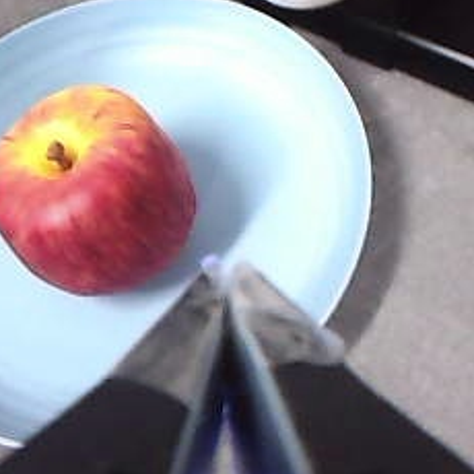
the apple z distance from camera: 11.9 inches.
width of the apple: 2.5 inches.
